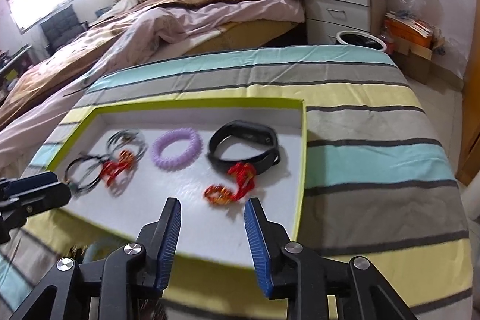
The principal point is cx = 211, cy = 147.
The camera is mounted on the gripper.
Question: Give the black wristband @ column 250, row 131's coordinates in the camera frame, in cm, with axes x right, y down, z forward.
Answer: [3.7, -1.4, 20.9]

Question: where is the purple coil relative to the camera? answer as x, y, z in cm, using x right, y down, z forward.
Answer: [-2.9, 1.4, 21.8]

